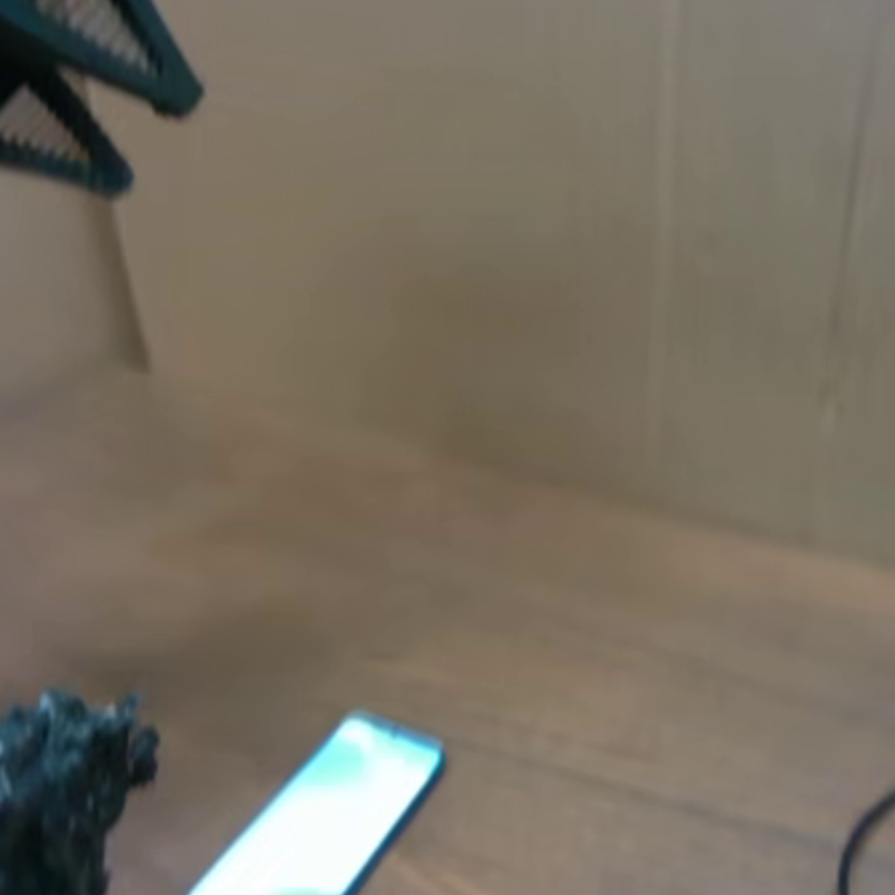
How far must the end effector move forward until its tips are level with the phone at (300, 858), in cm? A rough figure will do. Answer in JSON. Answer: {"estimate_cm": 25}
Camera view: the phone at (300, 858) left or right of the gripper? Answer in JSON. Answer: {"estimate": "left"}
